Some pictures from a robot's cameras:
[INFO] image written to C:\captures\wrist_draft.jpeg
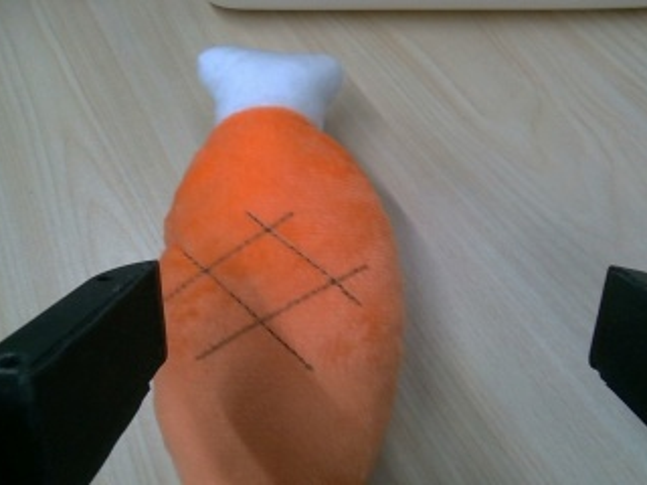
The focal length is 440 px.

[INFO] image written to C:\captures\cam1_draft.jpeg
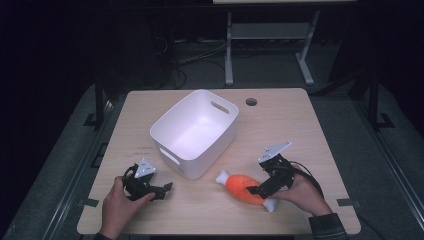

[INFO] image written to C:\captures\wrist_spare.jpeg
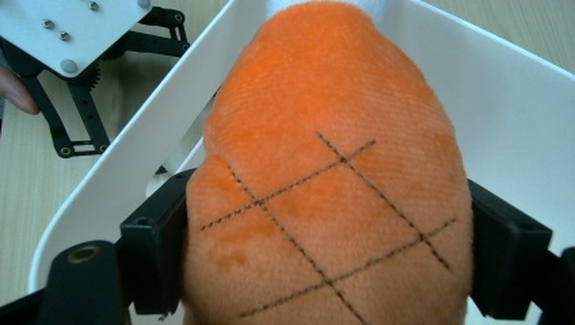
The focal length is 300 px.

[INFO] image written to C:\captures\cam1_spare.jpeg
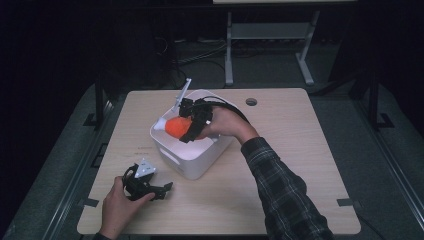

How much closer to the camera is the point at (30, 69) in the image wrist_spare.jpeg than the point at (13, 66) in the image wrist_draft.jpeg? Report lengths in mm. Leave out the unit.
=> 49
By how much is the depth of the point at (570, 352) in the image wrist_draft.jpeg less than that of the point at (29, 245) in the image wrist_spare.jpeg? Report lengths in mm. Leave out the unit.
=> 91
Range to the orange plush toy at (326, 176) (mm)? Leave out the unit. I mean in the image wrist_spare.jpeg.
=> 56
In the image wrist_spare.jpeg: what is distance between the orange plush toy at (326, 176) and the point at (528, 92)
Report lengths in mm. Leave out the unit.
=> 143
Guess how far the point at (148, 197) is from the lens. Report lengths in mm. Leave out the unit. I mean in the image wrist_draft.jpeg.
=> 189
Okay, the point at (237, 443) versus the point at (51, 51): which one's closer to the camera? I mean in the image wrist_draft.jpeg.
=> point at (237, 443)
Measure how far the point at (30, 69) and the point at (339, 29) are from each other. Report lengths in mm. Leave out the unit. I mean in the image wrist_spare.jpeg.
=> 204
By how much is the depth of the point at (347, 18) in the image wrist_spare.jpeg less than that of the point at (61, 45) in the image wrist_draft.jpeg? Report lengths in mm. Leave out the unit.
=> 161
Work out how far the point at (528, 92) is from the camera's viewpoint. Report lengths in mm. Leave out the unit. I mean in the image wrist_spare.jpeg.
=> 142
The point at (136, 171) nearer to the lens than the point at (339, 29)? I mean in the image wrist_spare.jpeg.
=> no
